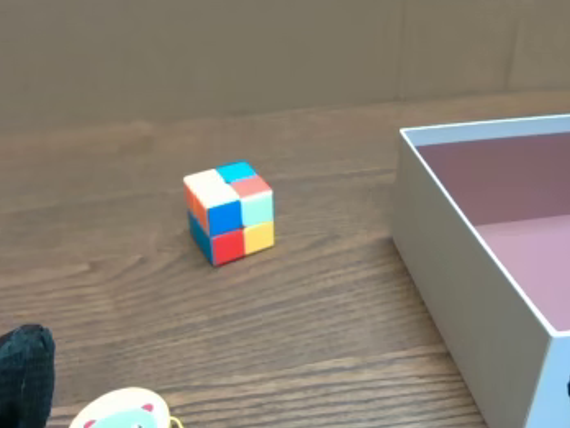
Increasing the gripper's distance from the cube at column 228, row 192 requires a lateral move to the right.
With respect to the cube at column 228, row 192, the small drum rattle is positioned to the left in the frame.
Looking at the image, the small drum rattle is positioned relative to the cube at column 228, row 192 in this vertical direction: down.
